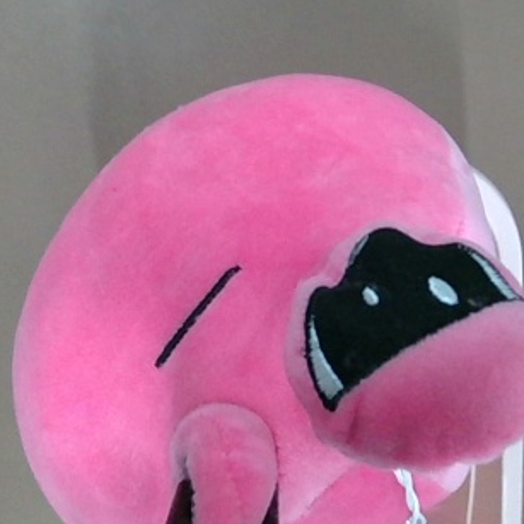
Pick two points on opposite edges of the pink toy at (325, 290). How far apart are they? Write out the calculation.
Physical size: about 16.2 cm
Endpoints: (60, 514), (470, 169)
Apparent size = sqrt((470 - 60)^2 + (514 - 169)^2) = 536 px
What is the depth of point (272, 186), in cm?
18.1
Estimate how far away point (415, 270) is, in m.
0.148
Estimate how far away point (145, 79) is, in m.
0.432
